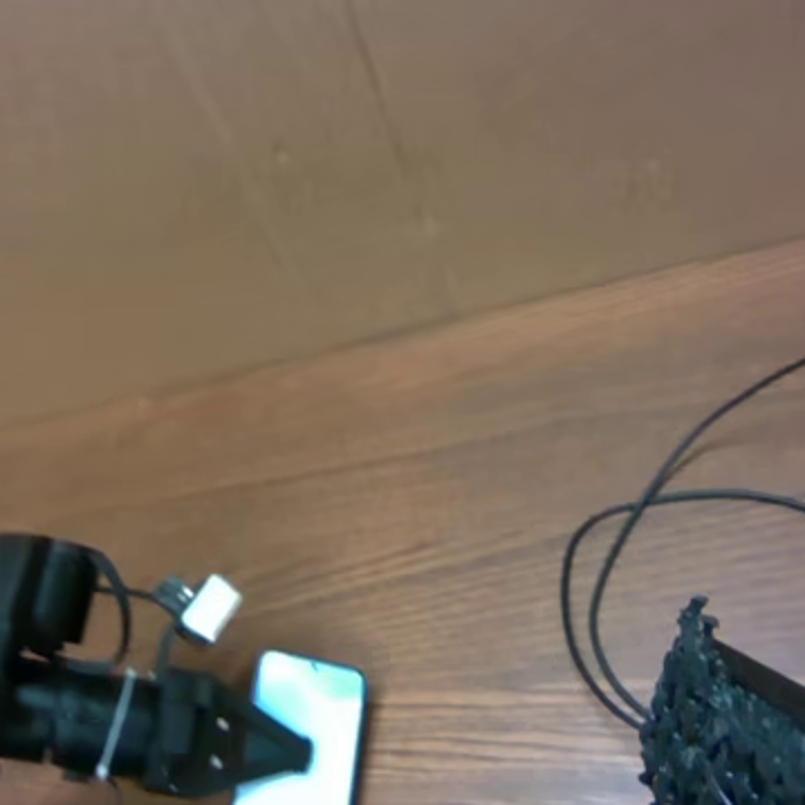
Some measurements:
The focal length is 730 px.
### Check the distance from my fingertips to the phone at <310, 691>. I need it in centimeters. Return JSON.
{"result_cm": 43.8}

